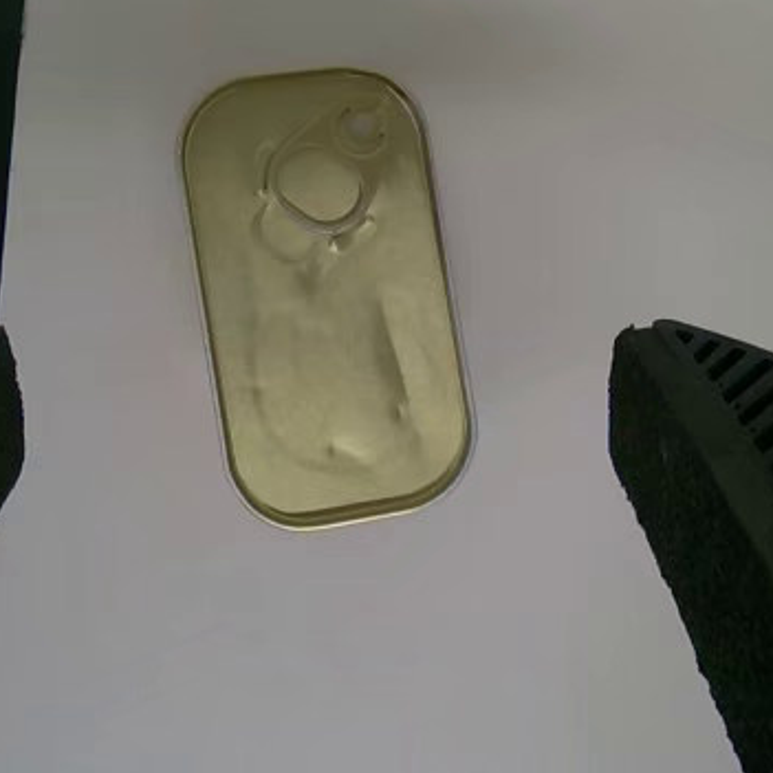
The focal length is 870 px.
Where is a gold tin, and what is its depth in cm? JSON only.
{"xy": [305, 168], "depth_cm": 19.2}
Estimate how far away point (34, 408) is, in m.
0.228
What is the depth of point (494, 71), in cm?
24.6
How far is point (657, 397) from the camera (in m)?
0.099
